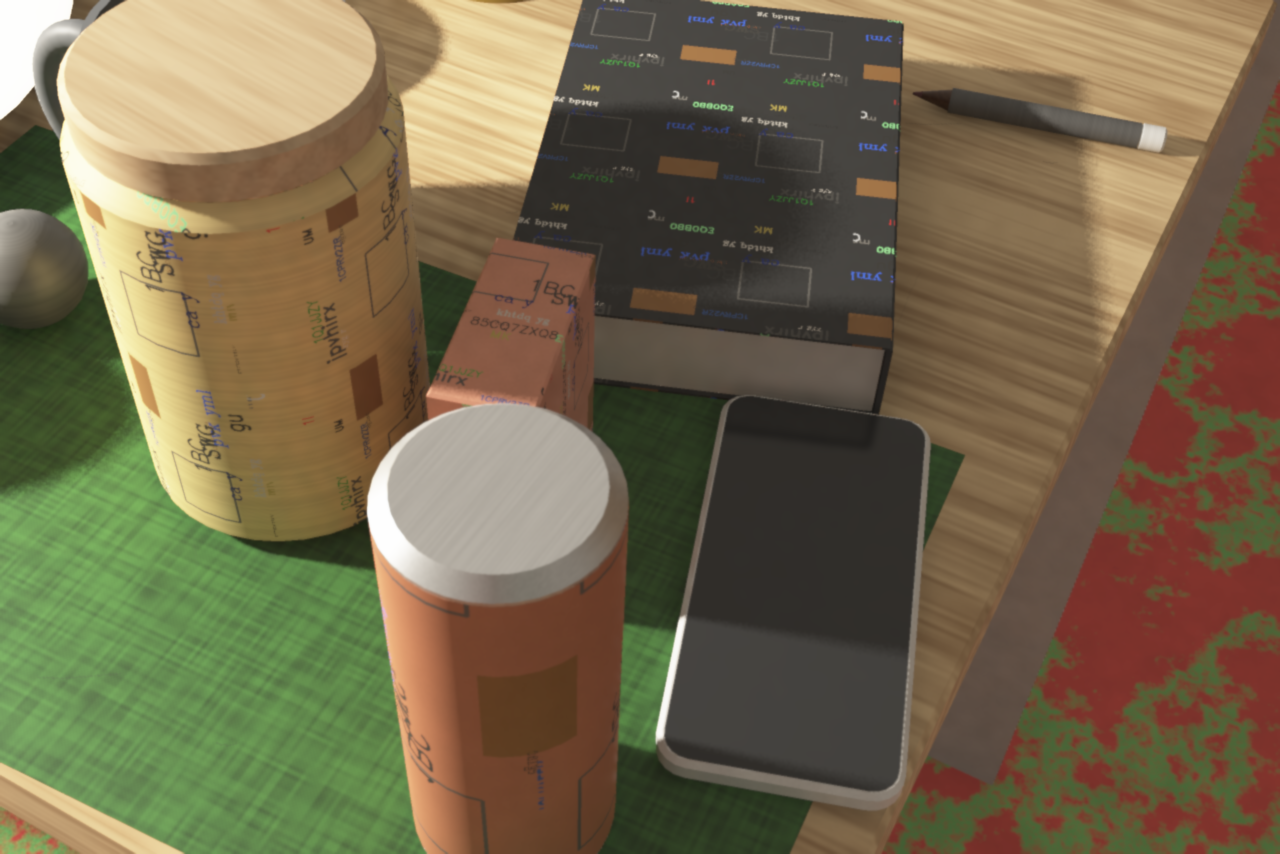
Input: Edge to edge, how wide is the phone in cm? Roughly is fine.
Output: I'd put it at 7 centimeters.
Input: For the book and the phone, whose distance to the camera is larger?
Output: The book is deeper.
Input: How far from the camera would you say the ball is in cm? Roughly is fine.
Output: Close to 50 centimeters.
